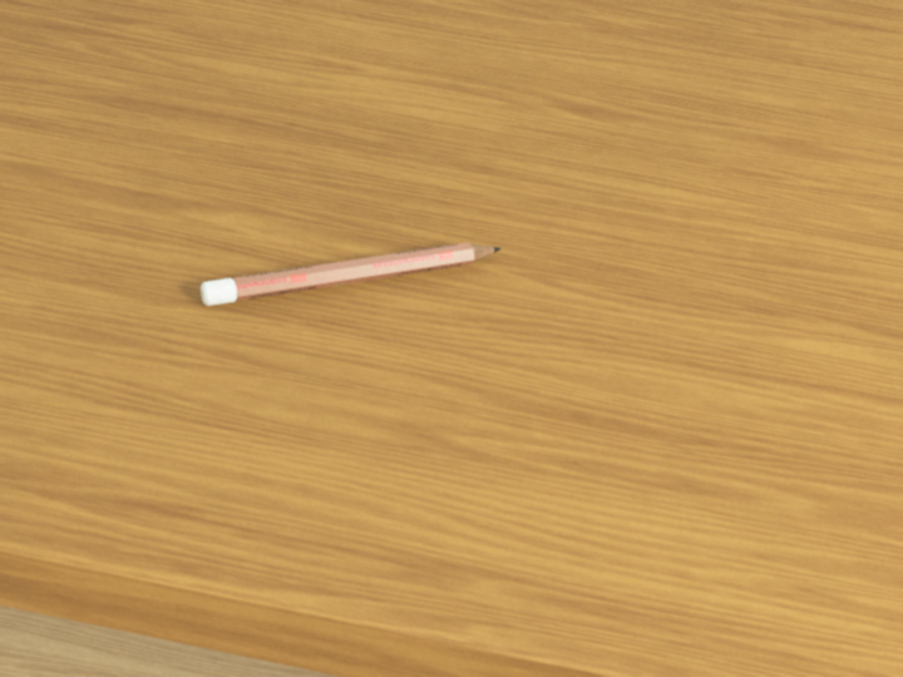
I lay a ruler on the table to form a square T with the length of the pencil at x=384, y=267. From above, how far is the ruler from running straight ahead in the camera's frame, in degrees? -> around 21 degrees
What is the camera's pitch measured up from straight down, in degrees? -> around 51 degrees
